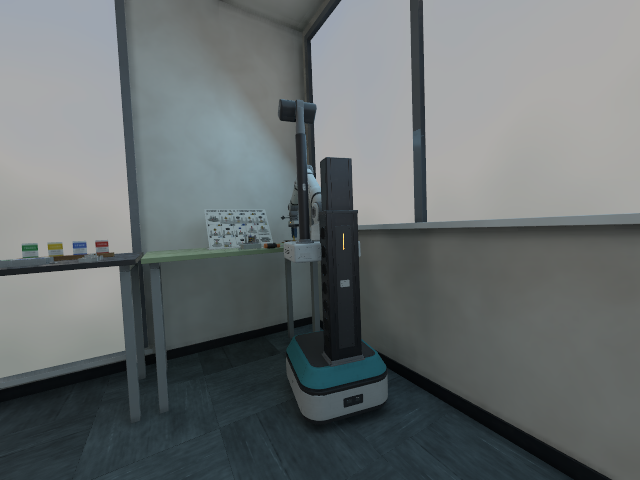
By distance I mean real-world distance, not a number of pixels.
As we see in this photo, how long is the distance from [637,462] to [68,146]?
2899mm

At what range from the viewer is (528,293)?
100.8 cm

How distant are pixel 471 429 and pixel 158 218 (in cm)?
217.6

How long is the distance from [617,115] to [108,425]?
7.665ft

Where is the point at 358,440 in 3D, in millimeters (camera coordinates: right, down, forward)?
(164, 855, 1117)

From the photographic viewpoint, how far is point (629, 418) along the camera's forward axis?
0.802m

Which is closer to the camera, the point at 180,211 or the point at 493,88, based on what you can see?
the point at 493,88

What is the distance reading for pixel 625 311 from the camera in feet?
2.615

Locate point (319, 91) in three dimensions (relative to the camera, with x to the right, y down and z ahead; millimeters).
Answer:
(-4, -1234, 2176)

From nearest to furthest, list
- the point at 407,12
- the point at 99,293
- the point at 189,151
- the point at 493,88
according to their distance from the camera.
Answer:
the point at 493,88 < the point at 407,12 < the point at 99,293 < the point at 189,151

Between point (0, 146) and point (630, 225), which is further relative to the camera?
point (0, 146)

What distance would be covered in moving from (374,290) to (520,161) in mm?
1069

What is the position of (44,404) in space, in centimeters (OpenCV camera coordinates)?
(-151.5, 90.4, 144.0)

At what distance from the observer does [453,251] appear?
1.260m

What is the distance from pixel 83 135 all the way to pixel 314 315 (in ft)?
6.082

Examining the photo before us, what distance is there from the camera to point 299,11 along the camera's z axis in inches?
85.07

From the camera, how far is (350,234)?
4.026ft

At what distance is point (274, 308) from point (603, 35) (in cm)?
232.4

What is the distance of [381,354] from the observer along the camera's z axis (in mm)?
1716

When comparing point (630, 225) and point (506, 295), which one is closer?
point (630, 225)

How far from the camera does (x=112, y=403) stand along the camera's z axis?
4.679 ft

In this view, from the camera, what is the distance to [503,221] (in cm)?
98.7

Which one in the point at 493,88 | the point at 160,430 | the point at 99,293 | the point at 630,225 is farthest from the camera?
the point at 99,293
